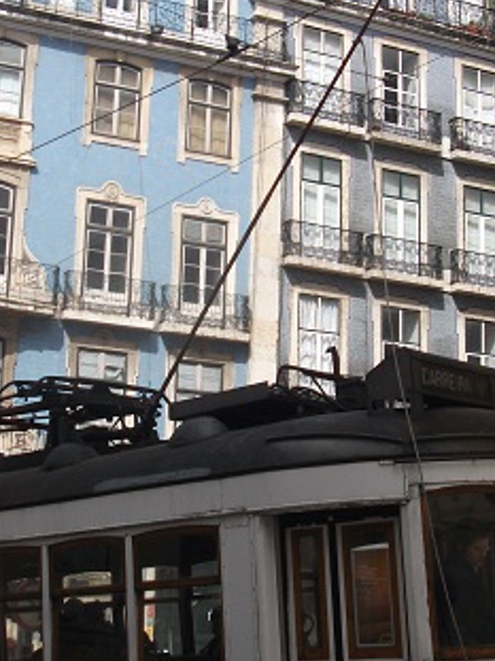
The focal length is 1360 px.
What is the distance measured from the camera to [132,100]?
29.1m

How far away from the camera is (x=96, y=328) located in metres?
27.7

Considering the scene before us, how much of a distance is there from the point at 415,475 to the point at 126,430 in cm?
344

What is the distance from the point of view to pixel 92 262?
28091mm

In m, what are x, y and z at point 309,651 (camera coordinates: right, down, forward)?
(0.33, 1.71, 7.29)

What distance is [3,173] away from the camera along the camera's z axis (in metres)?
27.6

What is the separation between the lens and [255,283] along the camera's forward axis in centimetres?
2889

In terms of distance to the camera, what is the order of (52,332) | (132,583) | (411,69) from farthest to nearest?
1. (411,69)
2. (52,332)
3. (132,583)

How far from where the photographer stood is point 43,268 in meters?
27.5

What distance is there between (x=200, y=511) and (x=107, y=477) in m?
0.87

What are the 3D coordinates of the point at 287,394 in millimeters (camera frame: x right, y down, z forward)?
(255, 405, 8690)

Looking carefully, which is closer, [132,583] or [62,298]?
[132,583]

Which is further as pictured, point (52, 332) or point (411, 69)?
point (411, 69)

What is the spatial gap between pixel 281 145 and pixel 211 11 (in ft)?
11.4

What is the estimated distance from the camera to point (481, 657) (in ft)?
23.1

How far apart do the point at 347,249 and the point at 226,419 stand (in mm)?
21651

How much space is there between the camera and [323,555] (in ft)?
24.1

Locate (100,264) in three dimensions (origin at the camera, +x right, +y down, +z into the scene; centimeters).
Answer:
(-304, -137, 2816)

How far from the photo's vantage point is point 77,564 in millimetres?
8293

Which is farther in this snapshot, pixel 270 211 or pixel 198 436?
pixel 270 211

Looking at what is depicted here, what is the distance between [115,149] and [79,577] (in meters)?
21.4

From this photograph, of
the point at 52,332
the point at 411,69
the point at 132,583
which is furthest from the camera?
the point at 411,69

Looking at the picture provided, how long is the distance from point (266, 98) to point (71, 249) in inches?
234
